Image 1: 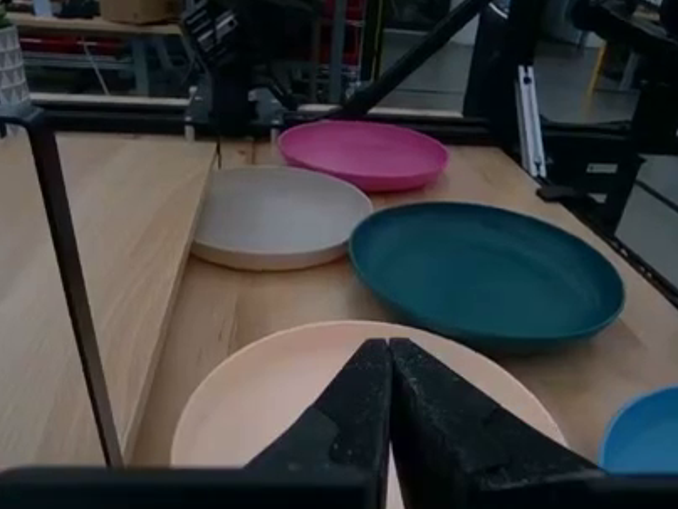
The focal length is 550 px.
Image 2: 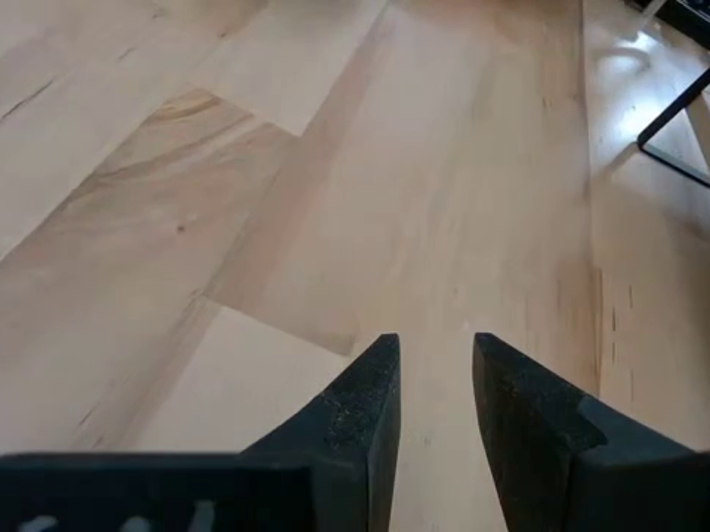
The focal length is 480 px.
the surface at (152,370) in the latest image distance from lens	12.5 centimeters.
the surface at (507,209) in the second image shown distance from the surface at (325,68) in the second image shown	10.1 centimeters.
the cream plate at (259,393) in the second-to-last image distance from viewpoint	31.0 centimeters.
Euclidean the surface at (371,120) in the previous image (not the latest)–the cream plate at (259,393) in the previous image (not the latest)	57.3 centimeters.
